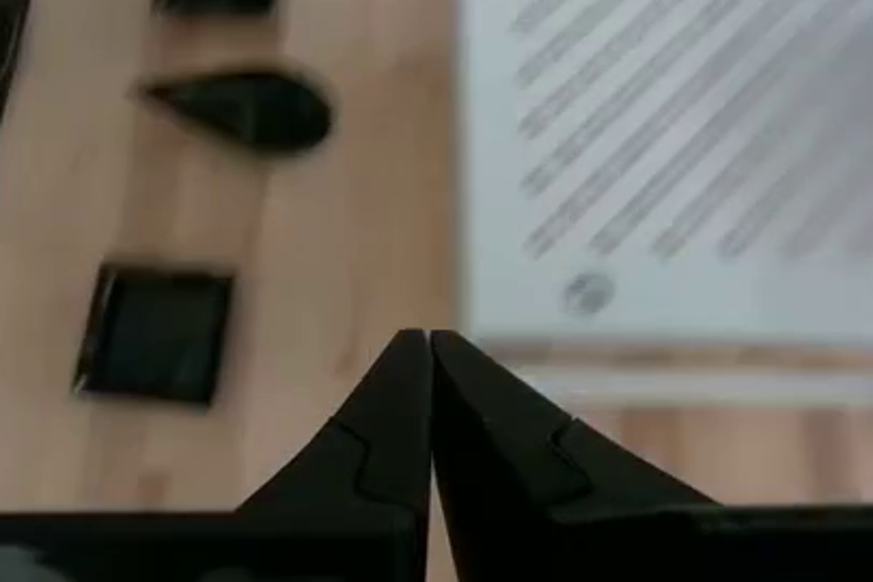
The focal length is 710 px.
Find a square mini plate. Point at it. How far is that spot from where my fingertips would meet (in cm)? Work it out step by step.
Where the fingertips would meet: pixel (445, 369), depth: about 10.9 cm
Square mini plate: pixel (156, 320), depth: about 31.1 cm
Ahead = object depth - fingertip depth = 31.1 - 10.9 = 20.2 cm
Right of the fingertips: about -10.8 cm
Down from the fingertips: about 1.3 cm
Total distance = sqrt(ahead^2 + right^2 + down^2) = sqrt(20.2^2 + (-10.8)^2 + 1.3^2) = 22.9 cm
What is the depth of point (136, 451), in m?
0.305
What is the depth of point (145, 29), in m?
0.370
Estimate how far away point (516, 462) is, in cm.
7.0
